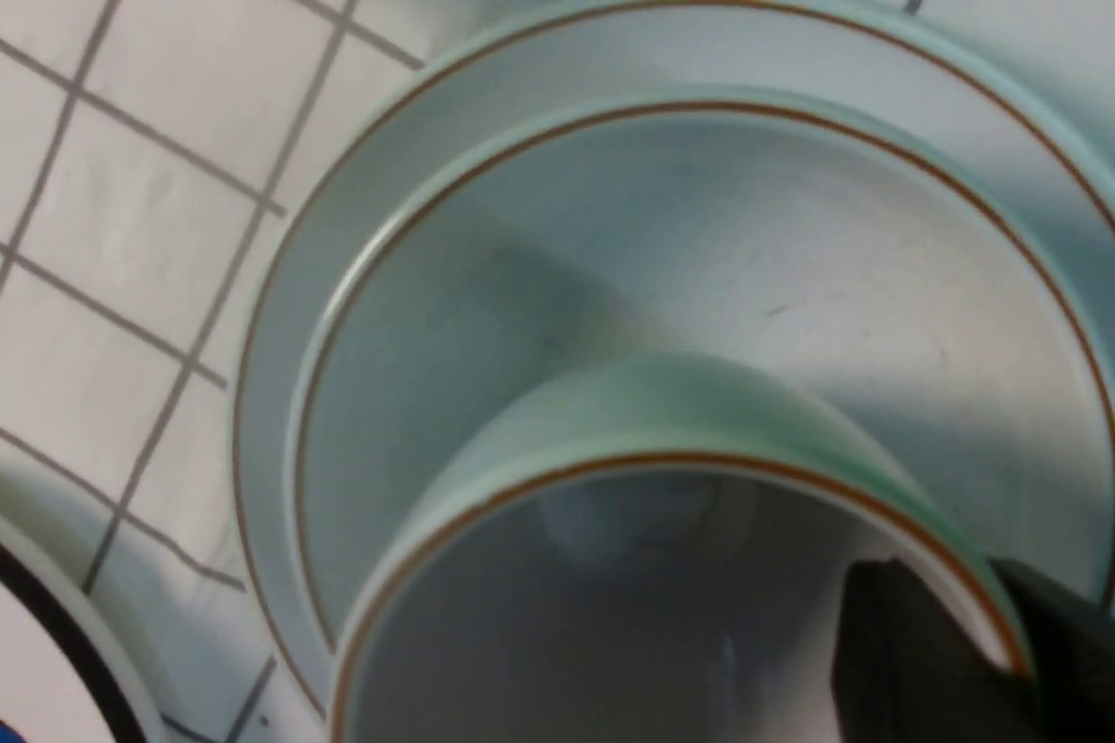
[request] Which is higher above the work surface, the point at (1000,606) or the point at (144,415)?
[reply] the point at (1000,606)
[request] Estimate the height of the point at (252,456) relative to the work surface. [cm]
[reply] 1.5 centimeters
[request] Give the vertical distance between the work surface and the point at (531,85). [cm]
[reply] 1.6 centimeters
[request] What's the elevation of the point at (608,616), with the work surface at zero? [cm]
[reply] 2.7 centimeters
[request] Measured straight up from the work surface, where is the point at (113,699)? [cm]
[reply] 1.9 centimeters
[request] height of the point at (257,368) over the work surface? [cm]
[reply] 1.6 centimeters
